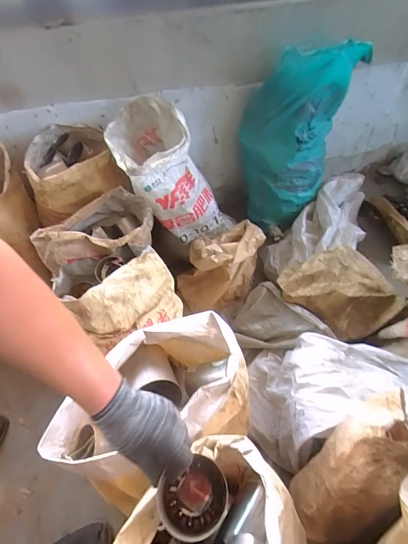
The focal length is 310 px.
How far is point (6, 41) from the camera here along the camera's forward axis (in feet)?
3.328

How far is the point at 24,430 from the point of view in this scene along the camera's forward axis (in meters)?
1.099

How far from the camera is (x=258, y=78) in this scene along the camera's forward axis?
1305mm

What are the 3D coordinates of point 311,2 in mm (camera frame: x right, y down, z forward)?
(380, -949, 1090)

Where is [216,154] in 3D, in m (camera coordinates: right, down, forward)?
(0.061, -0.556, 1.456)

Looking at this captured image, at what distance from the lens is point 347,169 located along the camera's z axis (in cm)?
193.5

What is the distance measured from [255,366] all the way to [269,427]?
0.198 m

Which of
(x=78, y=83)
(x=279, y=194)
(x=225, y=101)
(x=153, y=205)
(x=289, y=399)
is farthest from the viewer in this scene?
(x=279, y=194)

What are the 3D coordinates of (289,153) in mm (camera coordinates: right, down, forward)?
(362, -507, 1317)

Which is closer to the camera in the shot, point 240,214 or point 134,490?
point 134,490

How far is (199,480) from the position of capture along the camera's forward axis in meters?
0.611

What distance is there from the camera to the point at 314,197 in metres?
1.501

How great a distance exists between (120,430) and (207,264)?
2.791ft

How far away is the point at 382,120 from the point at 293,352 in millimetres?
1476

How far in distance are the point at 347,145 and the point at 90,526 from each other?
2.097m

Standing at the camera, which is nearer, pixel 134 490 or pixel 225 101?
pixel 134 490

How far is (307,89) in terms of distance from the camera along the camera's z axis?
114.6cm

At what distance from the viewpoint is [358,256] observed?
1.208m

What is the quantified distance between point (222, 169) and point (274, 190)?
268 millimetres

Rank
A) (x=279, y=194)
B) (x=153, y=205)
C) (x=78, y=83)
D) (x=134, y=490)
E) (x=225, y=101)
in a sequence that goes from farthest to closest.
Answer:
(x=279, y=194), (x=225, y=101), (x=78, y=83), (x=153, y=205), (x=134, y=490)

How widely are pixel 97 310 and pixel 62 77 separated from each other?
96.4 cm

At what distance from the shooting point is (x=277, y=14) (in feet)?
3.607

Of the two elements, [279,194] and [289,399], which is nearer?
[289,399]
